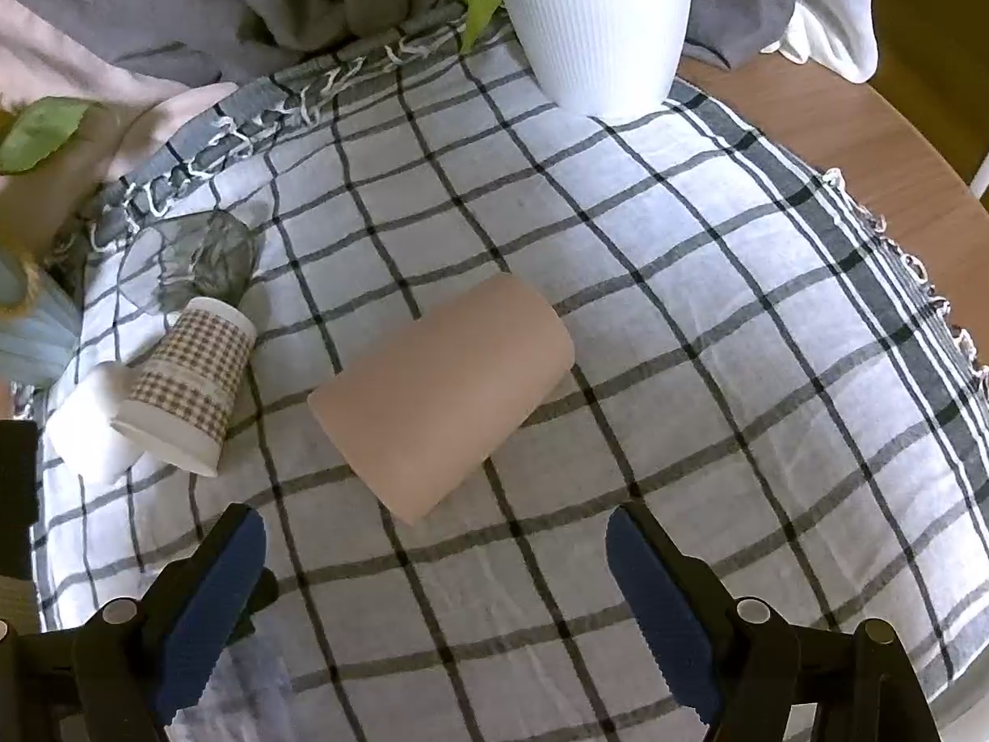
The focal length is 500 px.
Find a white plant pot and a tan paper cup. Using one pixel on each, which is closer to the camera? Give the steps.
White plant pot: pixel (595, 2), depth ≈ 21.5 cm
Tan paper cup: pixel (425, 407), depth ≈ 19.1 cm
Comparison: 19.1 < 21.5
Closer to the camera: tan paper cup
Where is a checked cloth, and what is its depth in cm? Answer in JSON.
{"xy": [771, 375], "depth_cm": 21.1}
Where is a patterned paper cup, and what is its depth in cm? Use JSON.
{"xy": [178, 407], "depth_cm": 24.0}
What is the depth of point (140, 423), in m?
0.228
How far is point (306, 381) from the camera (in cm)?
28.8
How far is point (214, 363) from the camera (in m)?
0.262
